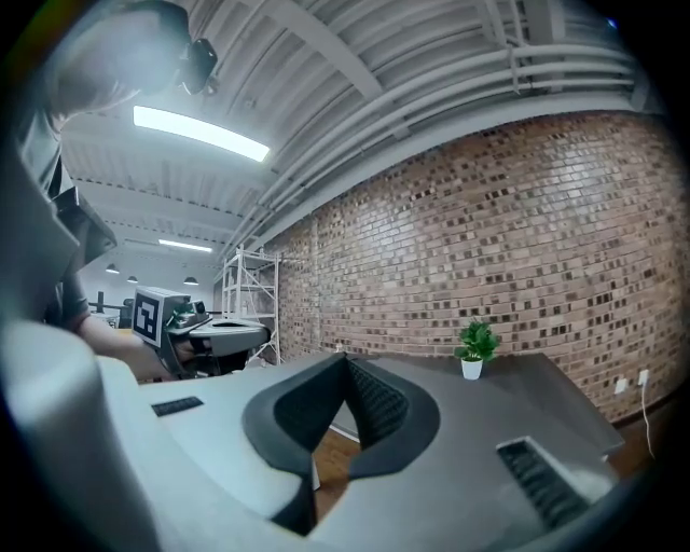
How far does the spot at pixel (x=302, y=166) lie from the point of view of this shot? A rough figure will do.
That's 1.67 meters.
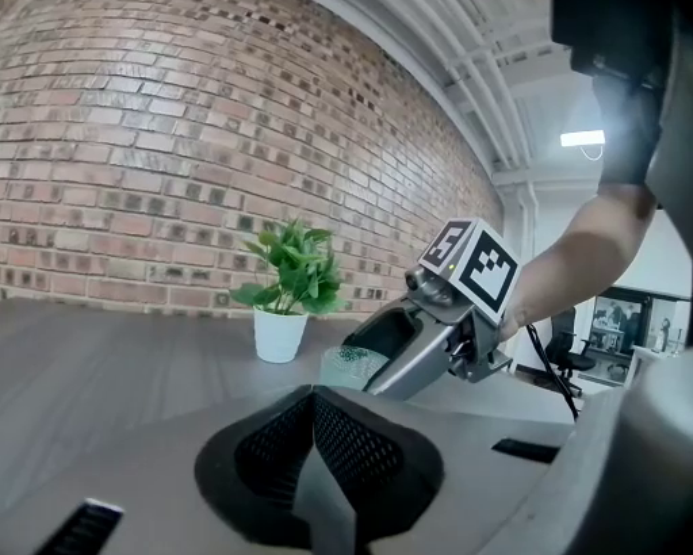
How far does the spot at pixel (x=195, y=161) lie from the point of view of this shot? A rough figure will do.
That's 0.43 meters.
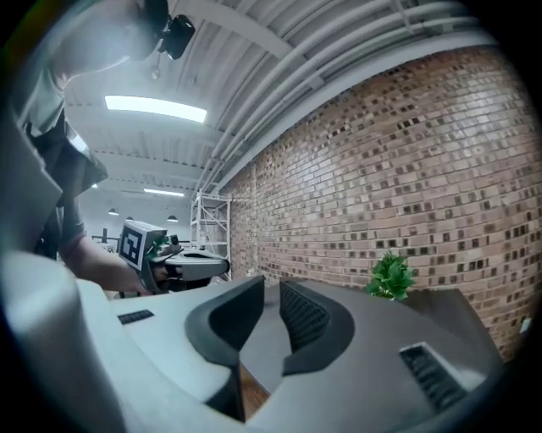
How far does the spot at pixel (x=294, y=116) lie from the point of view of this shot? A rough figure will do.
That's 1.27 meters.
